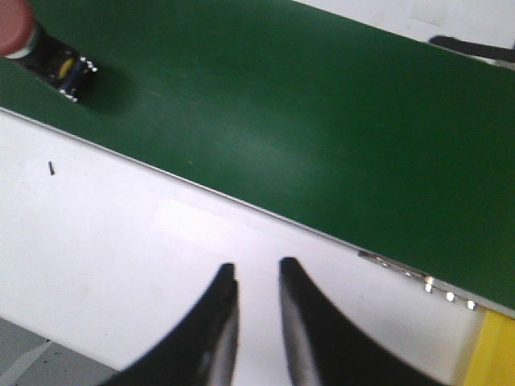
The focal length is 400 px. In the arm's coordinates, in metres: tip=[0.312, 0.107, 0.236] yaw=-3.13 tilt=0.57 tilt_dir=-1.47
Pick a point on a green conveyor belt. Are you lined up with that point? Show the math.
Green conveyor belt: at (368, 134)
Going straight down, the gripper lands at: (276, 277)
Offset right in the picture: about 0.065 m
Offset up in the picture: about 0.093 m
Picture right, in the arm's axes = (cos(yaw), sin(yaw)) = (cos(-3.13), sin(-3.13)) = (-1.000, -0.012)
Picture up, in the arm's axes = (-sin(yaw), cos(yaw)) = (0.012, -1.000)
Move = offset right * picture right + offset up * picture up = 0.065 * (-1.000, -0.012) + 0.093 * (0.012, -1.000) = (-0.064, -0.094) m
Goal = tip + move = (0.312, 0.107) + (-0.064, -0.094) = (0.248, 0.013) m
Distance to move = sqrt((-0.064)^2 + (-0.094)^2) = 0.114 m
Lined up (within 0.02 m)? 0.114 >= 0.02, so no
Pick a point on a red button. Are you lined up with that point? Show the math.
Red button: at (17, 16)
Going straight down, the gripper lands at: (276, 277)
Offset right in the picture: about -0.131 m
Offset up in the picture: about 0.141 m
Picture right, in the arm's axes = (cos(yaw), sin(yaw)) = (cos(-3.13), sin(-3.13)) = (-1.000, -0.012)
Picture up, in the arm's axes = (-sin(yaw), cos(yaw)) = (0.012, -1.000)
Move = offset right * picture right + offset up * picture up = -0.131 * (-1.000, -0.012) + 0.141 * (0.012, -1.000) = (0.133, -0.139) m
Goal = tip + move = (0.312, 0.107) + (0.133, -0.139) = (0.445, -0.032) m
Distance to move = sqrt(0.133^2 + (-0.139)^2) = 0.192 m
Lined up (within 0.02 m)? 0.192 >= 0.02, so no
